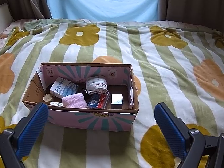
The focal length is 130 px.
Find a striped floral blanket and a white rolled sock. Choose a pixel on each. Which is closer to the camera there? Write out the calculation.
Striped floral blanket: at (174, 71), depth ≈ 48.2 cm
White rolled sock: at (97, 85), depth ≈ 39.2 cm
Comparison: 39.2 < 48.2
Closer: white rolled sock
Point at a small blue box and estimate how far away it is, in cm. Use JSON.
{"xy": [117, 98], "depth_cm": 37.9}
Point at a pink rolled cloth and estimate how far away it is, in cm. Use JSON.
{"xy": [74, 102], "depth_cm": 35.5}
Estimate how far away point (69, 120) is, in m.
0.327
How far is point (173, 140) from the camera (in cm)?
7.0
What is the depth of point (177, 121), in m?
0.077
